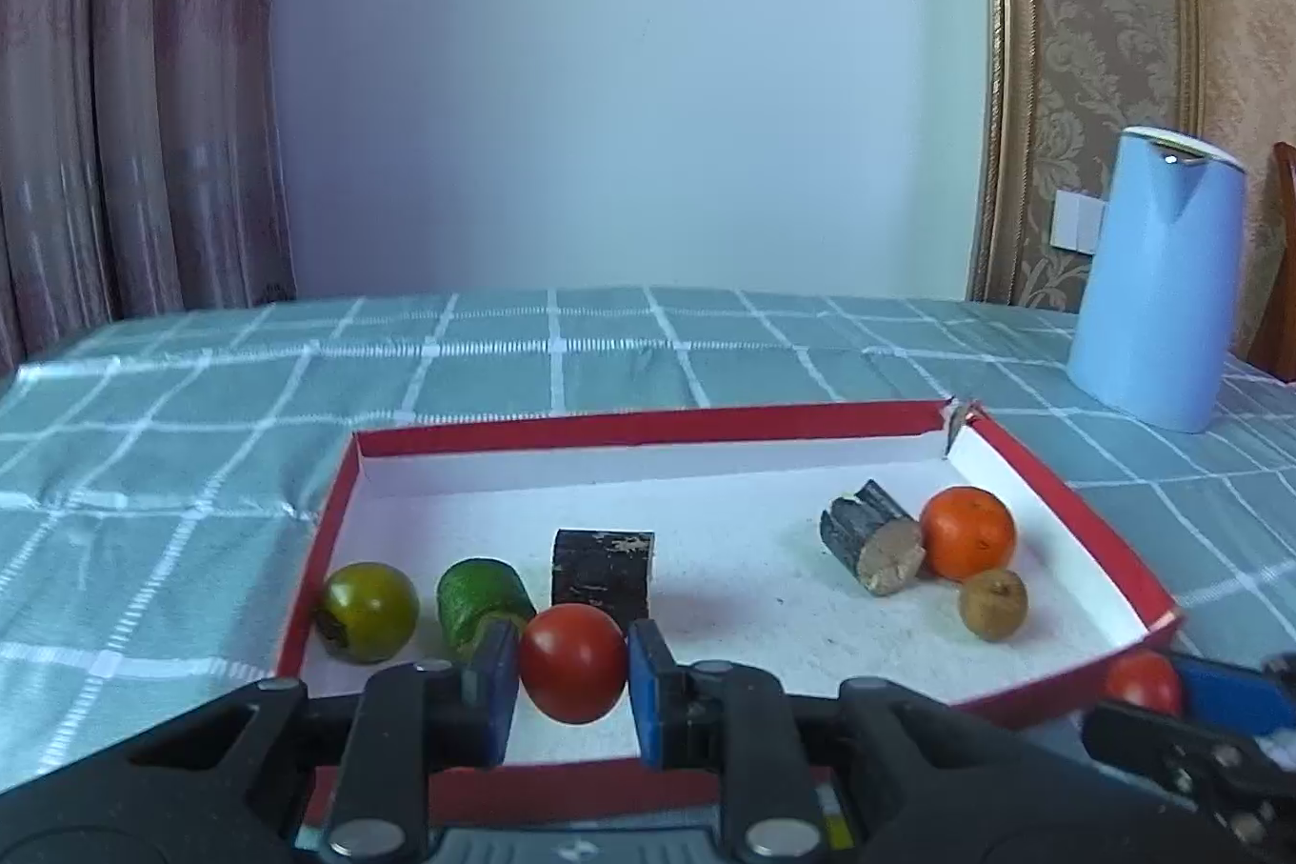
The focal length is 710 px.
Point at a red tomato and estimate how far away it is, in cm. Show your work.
Position in the image: (572, 656)
Opposite edges: (572, 604), (572, 723)
Span in the image = 723 − 604 = 119 px
Actual span ≈ 2.4 cm
Distance = focal length × actual span ÷ span in the image = 710 × 2.4 ÷ 119 = 14.3 cm
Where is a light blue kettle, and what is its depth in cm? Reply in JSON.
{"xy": [1159, 299], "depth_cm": 40.4}
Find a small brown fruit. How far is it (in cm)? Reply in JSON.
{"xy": [995, 605], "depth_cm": 22.7}
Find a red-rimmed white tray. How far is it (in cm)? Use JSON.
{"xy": [730, 489], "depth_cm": 33.5}
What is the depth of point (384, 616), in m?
0.223
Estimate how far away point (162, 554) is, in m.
0.283
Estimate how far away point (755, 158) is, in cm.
103.9
